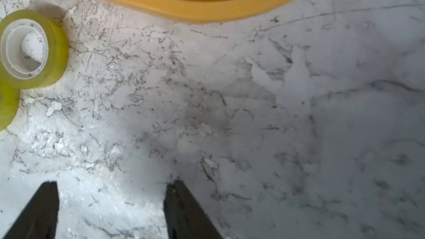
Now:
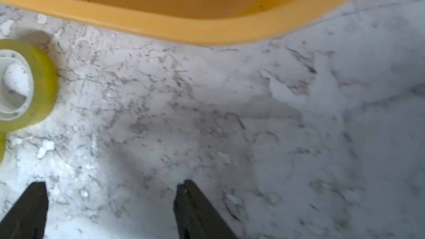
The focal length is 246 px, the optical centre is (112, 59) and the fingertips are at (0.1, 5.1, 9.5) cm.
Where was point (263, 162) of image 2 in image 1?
[238, 134]
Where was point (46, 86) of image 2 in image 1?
[58, 54]
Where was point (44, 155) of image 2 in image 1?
[52, 114]
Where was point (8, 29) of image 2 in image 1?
[28, 2]
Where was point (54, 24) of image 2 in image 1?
[69, 1]
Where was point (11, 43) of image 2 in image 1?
[30, 14]
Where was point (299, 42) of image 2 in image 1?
[281, 35]
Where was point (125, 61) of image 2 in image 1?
[129, 39]
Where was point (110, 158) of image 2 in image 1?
[108, 121]
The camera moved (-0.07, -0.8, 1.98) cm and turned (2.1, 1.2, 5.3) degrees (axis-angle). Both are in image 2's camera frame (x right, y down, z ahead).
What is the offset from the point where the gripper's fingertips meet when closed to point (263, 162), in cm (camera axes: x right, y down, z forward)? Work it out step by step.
In image 1: (238, 134)
Lens distortion: small
With the camera's turn undone = (238, 134) rotated by (-2.1, -1.2, -5.3) degrees = (240, 131)
Disparity in y = 131 - 162 = -31 px
Pixels from centre = 131 - 59 = 72 px
Depth = (focal length * move down - pixels from centre * move ahead) / disparity = (246 * (-0.8) - 72 * 1.98) / (-31) = (-196.8 - 142.56) / (-31) = -339.36 / (-31) = 10.9 cm
Right of the camera ≈ 6.7 cm
Down from the camera ≈ 4.3 cm
Offset = (right, down, depth) - fingertips = (6.7, 4.3, 10.9) - (0.1, 5.1, 9.5) = (6.6, -0.8, 1.4) cm
If I closed now, would that point be between the fingertips? no
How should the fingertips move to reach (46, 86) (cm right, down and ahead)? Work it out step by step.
In image 1: (58, 54)
Lens distortion: small, but non-square pixels can throw off triangulation
Estimated depth ≈ 13.1 cm
Right of the camera = (x - centre x) * depth / focal length = (46 - 112) * 13.1 / 246 = -3.5 cm
Down from the camera = (y - centre y) * depth / focal length = (86 - 59) * 13.1 / 246 = 1.4 cm
Offset = (right, down, depth) - fingertips = (-3.5, 1.4, 13.1) - (0.1, 5.1, 9.5) = (-3.6, -3.7, 3.6) cm
If I closed now, would that point be between the fingertips? no
